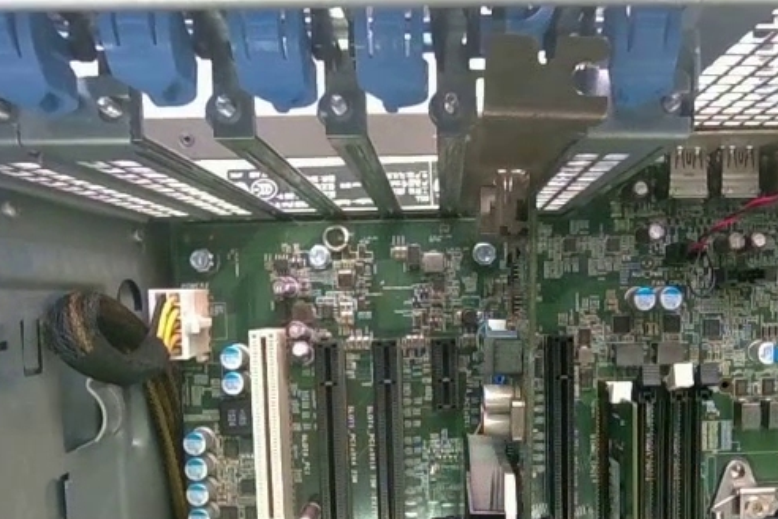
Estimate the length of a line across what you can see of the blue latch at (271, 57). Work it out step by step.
True span ≈ 1.2 cm
Edge pixels: (236, 65), (311, 50)
Span in the image = sqrt((311 - 236)^2 + (65 - 50)^2) = 76 px
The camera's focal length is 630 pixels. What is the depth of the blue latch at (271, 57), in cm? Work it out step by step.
Distance from the camera = focal length * true span / span in the image = 630 * 1.2 / 76 = 9.9 cm
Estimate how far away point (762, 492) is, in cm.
23.1
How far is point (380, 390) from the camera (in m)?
0.224
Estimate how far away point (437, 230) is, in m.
0.222
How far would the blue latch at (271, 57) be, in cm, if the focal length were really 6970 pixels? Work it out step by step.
Distance from the camera = focal length * true span / span in the image = 6970 * 1.2 / 76 = 110.1 cm
